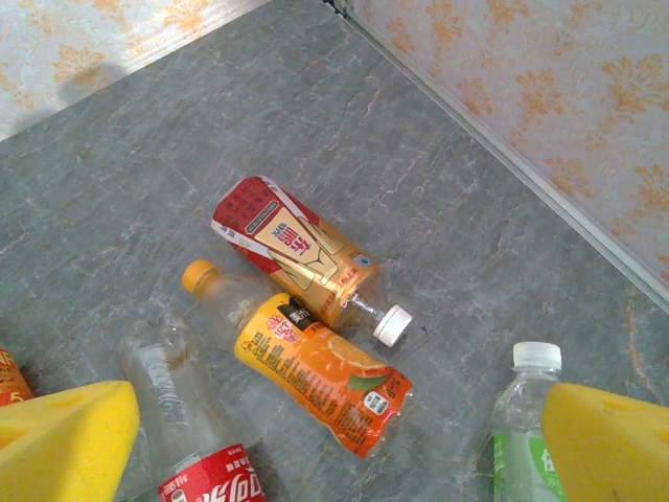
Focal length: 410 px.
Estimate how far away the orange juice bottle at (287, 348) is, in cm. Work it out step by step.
True size ≈ 5.4 cm
Opposite edges: (268, 377), (311, 315)
Size in the image = √((311 − 268)² + (377 − 315)²) = 75 px
Depth = focal length × true size ÷ size in the image = 410 × 5.4 ÷ 75 = 29.5 cm
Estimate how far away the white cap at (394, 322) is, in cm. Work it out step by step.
True size ≈ 2.8 cm
Opposite edges: (381, 340), (404, 310)
Size in the image = √((404 − 381)² + (340 − 310)²) = 38 px
Depth = focal length × true size ÷ size in the image = 410 × 2.8 ÷ 38 = 30.2 cm
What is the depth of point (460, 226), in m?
0.384
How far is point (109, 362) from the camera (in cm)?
36.0
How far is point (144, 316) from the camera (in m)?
0.374
